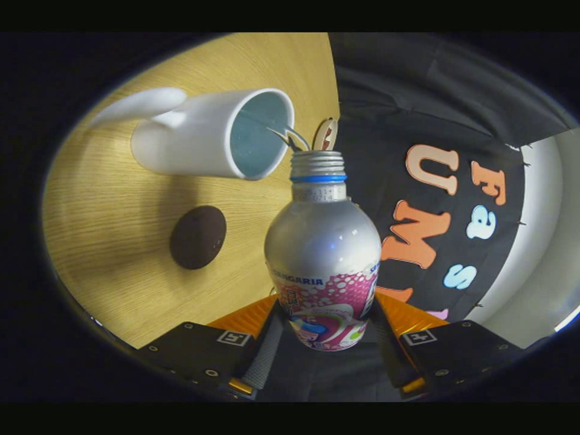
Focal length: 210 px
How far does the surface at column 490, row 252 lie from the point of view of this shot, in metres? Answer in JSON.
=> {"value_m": 0.668}
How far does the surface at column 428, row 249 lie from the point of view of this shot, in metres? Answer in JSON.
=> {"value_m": 0.762}
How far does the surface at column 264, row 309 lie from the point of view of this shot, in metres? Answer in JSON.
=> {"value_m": 0.109}
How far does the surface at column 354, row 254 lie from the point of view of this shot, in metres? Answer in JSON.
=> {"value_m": 0.081}
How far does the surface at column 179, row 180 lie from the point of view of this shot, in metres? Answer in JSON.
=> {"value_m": 0.217}
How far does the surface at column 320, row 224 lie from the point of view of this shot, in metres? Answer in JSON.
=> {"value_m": 0.085}
